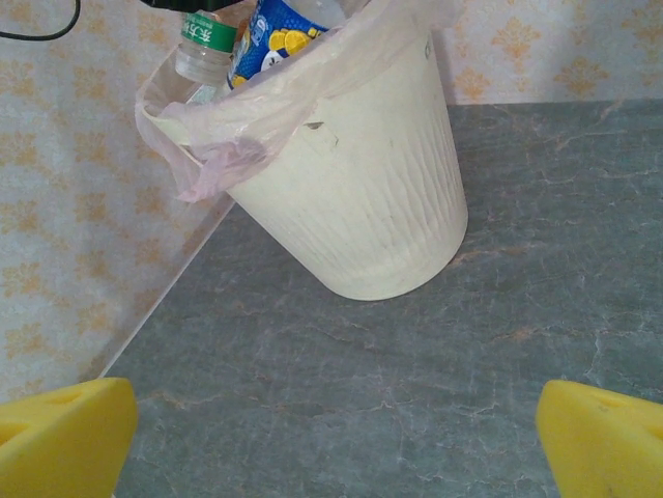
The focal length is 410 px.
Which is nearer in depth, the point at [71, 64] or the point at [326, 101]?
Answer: the point at [326, 101]
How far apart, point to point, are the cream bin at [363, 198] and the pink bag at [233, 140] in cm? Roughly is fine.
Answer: 12 centimetres
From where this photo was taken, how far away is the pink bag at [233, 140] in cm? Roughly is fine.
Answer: 28 centimetres
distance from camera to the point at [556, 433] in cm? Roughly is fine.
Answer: 9 centimetres
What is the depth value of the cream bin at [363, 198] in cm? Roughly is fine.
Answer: 35 centimetres
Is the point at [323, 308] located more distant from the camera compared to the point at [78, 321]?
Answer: no
